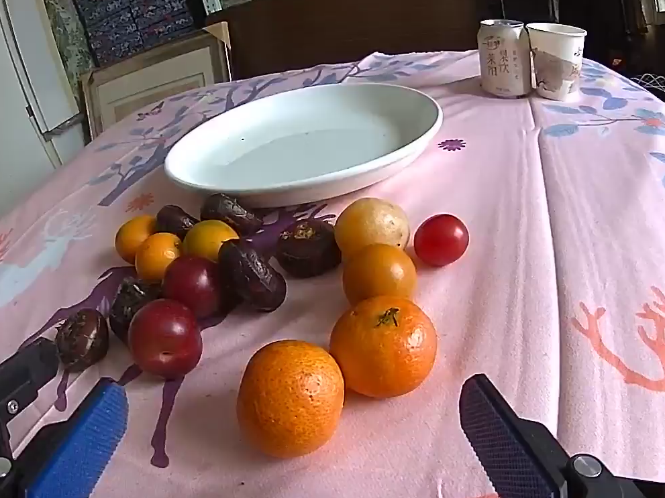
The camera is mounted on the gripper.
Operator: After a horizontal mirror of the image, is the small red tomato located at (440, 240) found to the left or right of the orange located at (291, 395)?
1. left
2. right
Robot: 1
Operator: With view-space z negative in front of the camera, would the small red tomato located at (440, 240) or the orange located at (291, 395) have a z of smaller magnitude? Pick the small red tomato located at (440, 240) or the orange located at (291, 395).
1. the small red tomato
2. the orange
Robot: 2
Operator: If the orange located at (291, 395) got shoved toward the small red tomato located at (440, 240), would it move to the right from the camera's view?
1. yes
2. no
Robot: 1
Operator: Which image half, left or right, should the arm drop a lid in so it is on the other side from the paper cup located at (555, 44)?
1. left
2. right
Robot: 1
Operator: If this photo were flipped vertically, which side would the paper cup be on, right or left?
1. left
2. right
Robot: 2
